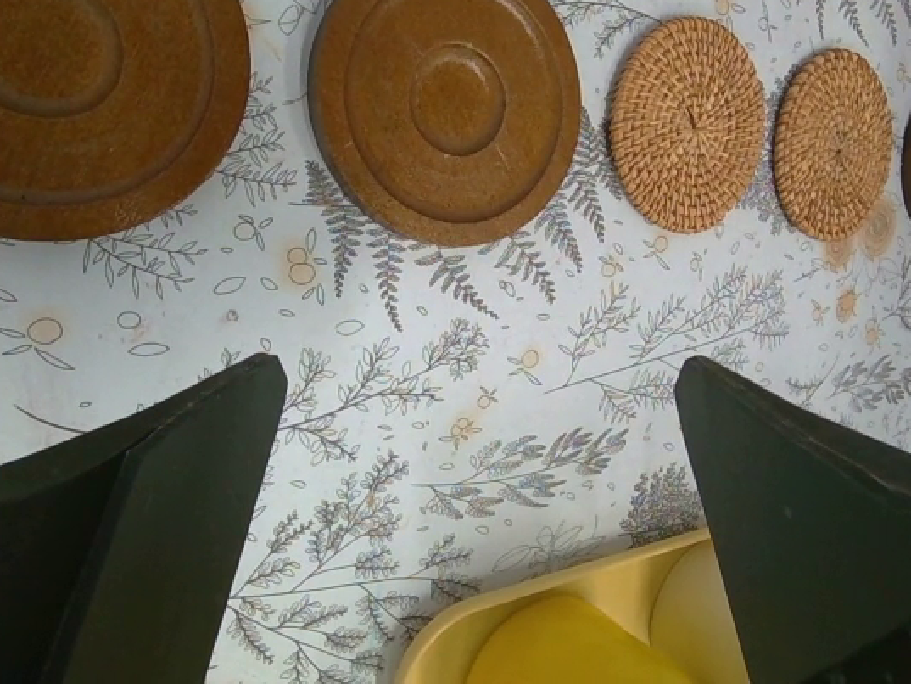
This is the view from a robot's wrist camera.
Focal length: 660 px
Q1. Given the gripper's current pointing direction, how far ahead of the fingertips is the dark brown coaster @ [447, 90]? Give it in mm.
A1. Around 131 mm to go.

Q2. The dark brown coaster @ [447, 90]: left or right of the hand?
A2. Left, I think.

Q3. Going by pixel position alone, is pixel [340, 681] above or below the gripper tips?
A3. In the picture, pixel [340, 681] is below the gripper tips.

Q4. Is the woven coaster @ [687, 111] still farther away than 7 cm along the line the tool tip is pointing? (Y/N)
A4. Y

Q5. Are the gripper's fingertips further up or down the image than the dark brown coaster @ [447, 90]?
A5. In the image, the gripper's fingertips appear further down.

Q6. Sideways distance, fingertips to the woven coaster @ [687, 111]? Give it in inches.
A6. 4 in right, roughly.

